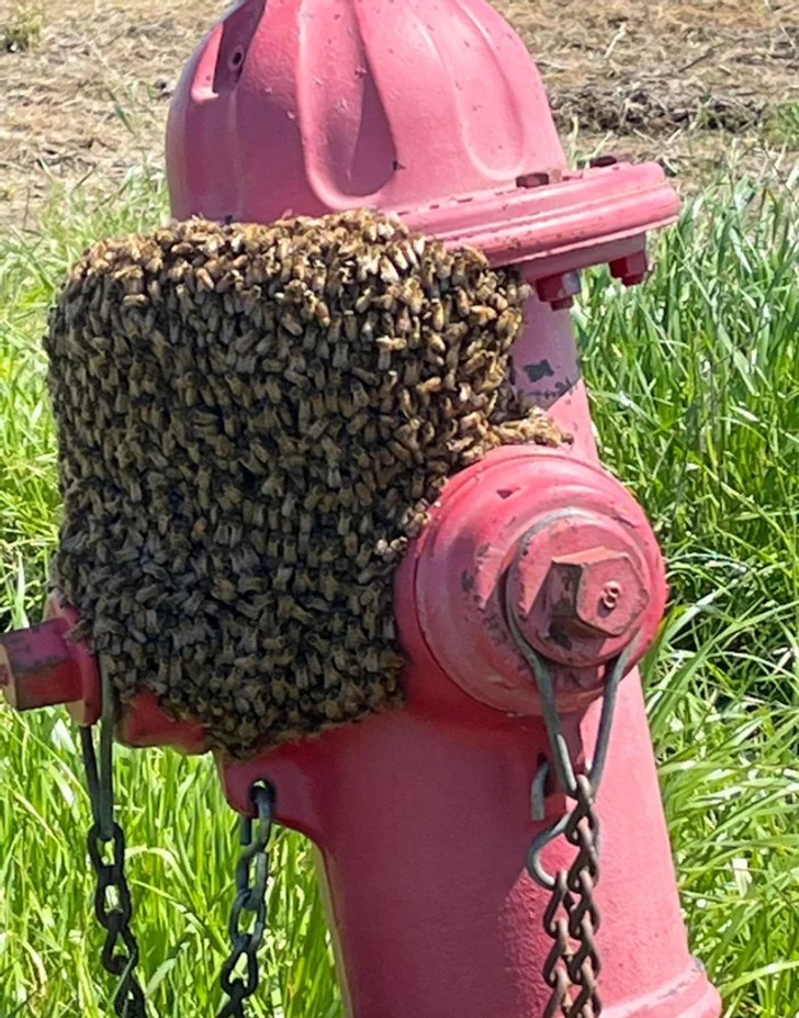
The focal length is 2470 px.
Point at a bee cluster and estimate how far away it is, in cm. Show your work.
Pixel: (266, 453)
Endpoints: (169, 712), (362, 212)
Size in pixels = √((362 - 169)² + (712 - 212)²) = 536 px
Physical size ≈ 23.5 cm
Depth = focal length · physical size / size in pixels = 2470 · 23.5 / 536 = 108.3 cm
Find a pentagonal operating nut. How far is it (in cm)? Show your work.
Pixel: (596, 591)
Endpoints: (547, 581), (648, 600)
Size in pixels = √((648 - 547)² + (600 - 581)²) = 103 px
Physical size ≈ 4.3 cm
Depth = focal length · physical size / size in pixels = 2470 · 4.3 / 103 = 103.1 cm
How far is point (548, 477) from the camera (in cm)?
106.8
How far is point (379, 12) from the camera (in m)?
1.100
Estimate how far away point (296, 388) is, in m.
1.062
